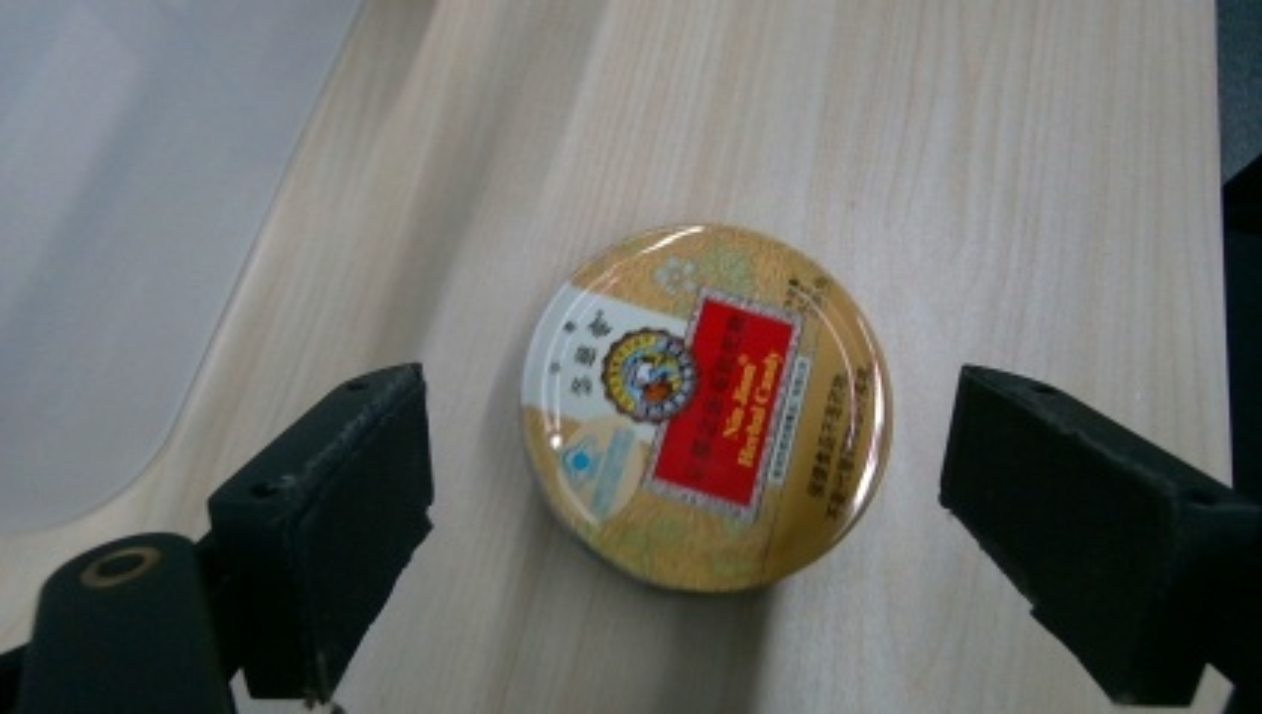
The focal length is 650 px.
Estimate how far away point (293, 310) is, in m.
0.146
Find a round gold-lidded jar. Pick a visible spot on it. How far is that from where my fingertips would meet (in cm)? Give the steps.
Where the fingertips would meet: at (686, 400), depth ≈ 11.4 cm
Round gold-lidded jar: at (706, 379), depth ≈ 12.2 cm
Ahead = object depth - fingertip depth = 12.2 - 11.4 = 0.8 cm
Right of the fingertips ≈ 0.5 cm
Down from the fingertips ≈ -0.3 cm
Total distance = sqrt(ahead^2 + right^2 + down^2) = sqrt(0.8^2 + 0.5^2 + (-0.3)^2) = 1.0 cm
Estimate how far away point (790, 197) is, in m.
0.160
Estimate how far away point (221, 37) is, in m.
0.164
